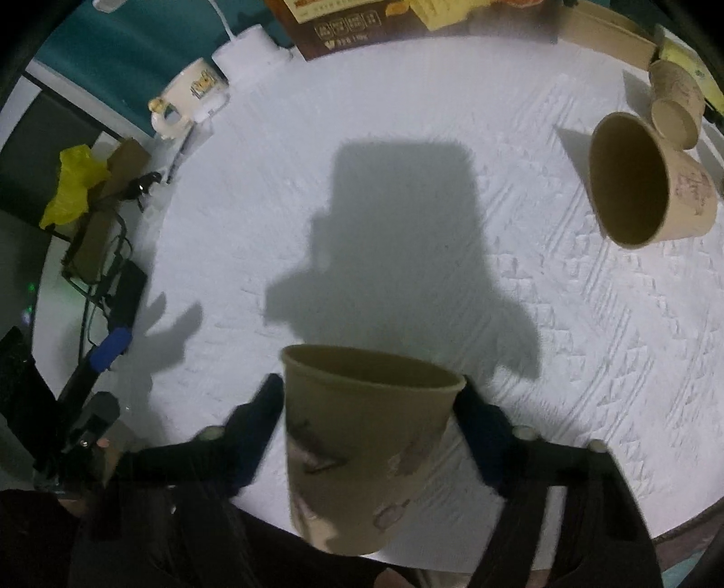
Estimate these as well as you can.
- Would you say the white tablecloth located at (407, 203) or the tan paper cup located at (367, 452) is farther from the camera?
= white tablecloth
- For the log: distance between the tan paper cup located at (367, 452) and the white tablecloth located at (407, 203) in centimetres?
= 14.5
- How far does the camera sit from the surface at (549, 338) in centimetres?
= 12.4
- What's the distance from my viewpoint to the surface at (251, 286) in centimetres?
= 19.2
